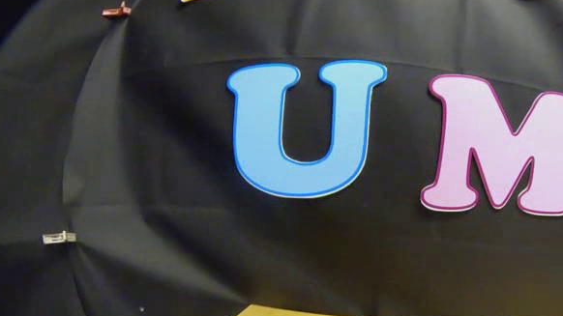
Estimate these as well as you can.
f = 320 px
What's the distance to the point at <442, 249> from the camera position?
roughly 21.1 inches
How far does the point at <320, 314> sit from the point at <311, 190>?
roughly 13.6 inches
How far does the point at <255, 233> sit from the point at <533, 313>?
roughly 27.6 inches
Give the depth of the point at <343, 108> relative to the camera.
roughly 23.5 inches
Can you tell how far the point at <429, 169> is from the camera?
roughly 21.6 inches
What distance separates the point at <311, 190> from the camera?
roughly 24.1 inches
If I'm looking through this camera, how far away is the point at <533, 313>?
roughly 17.7 inches
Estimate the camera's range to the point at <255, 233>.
roughly 26.5 inches
